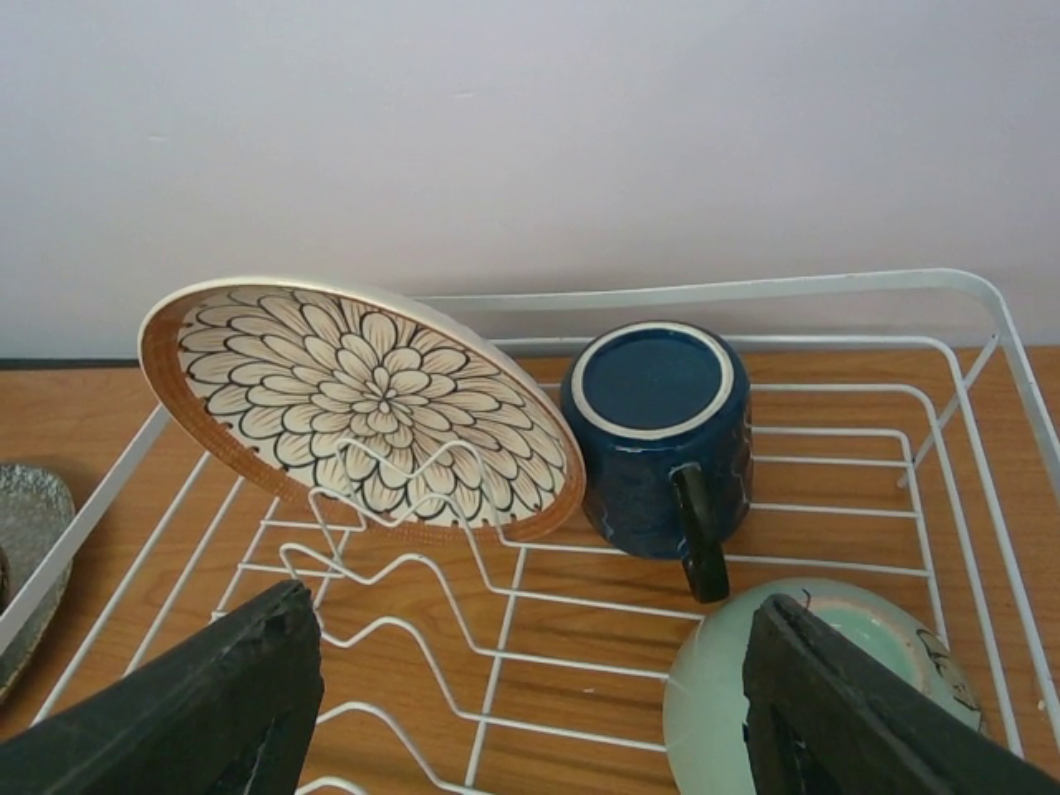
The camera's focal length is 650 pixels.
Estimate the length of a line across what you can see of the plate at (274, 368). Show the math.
Actual size ≈ 18.9 cm
Edges: (139, 340), (581, 464)
Size in the image = sqrt((581 - 139)^2 + (464 - 340)^2) = 459 px
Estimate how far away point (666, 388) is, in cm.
28.0
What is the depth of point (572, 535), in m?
0.366
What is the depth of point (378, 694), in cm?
33.1
